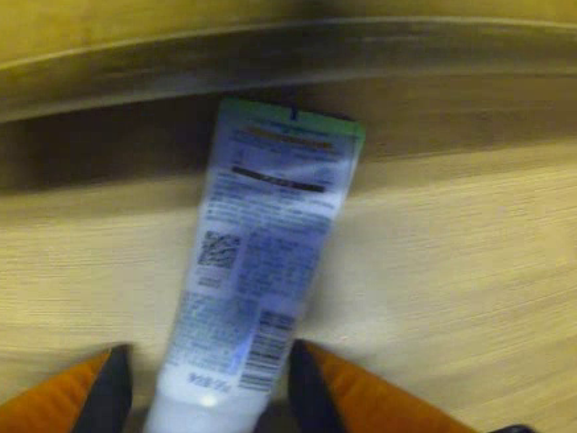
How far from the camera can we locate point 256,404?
14.1 centimetres

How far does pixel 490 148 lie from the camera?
6.70 inches

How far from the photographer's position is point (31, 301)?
142mm

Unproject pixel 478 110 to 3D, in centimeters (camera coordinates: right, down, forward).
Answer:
(8.5, -5.1, 17.2)

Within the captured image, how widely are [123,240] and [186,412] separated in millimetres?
76

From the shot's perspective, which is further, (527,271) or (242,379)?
(527,271)

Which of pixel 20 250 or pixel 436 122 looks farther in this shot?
pixel 436 122

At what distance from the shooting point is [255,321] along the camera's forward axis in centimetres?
13.8

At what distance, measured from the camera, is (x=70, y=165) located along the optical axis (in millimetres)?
145

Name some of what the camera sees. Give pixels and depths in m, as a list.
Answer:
- open drawer (514, 254): 0.169 m
- tube (260, 280): 0.138 m

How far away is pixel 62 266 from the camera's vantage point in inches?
5.71

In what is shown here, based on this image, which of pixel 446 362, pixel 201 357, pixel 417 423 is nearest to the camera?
pixel 417 423

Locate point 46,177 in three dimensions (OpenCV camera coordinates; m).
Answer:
(-0.090, -0.016, 0.144)

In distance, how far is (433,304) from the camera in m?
0.162

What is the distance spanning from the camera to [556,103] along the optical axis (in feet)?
0.597

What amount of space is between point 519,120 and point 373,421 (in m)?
0.158

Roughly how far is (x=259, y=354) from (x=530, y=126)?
0.533ft
